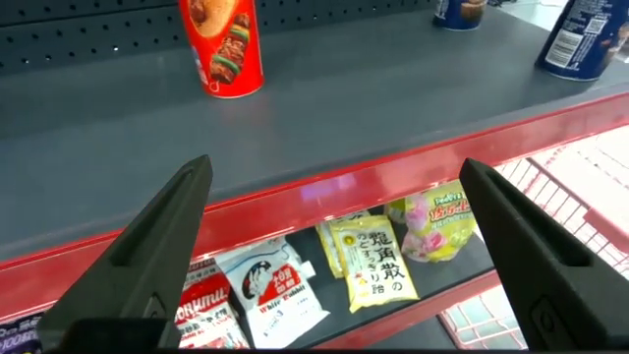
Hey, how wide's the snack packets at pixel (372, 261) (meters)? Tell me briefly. The snack packets at pixel (372, 261) is roughly 0.122 meters across.
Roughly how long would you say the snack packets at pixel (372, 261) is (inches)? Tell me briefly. Measured end to end, the snack packets at pixel (372, 261) is approximately 7.2 inches.
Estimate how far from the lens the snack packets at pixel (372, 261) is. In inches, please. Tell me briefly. The camera is separated from the snack packets at pixel (372, 261) by 25.1 inches.
